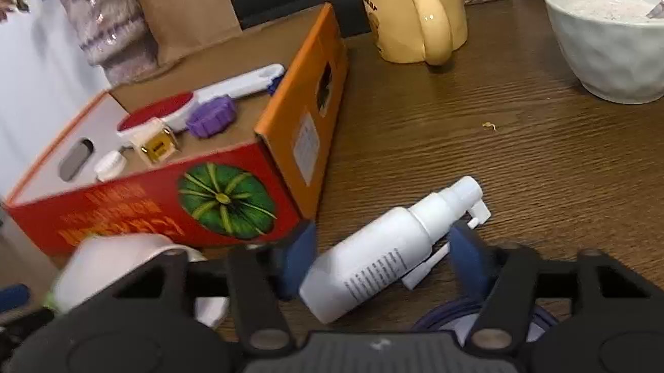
Would turning the camera right swing it away from or toward the white bowl seen at <623, 62>?
A) toward B) away from
Answer: A
If the left and right halves of the photo were swapped, would the white bowl seen at <623, 62> end up in the left half?
A) yes B) no
Answer: A
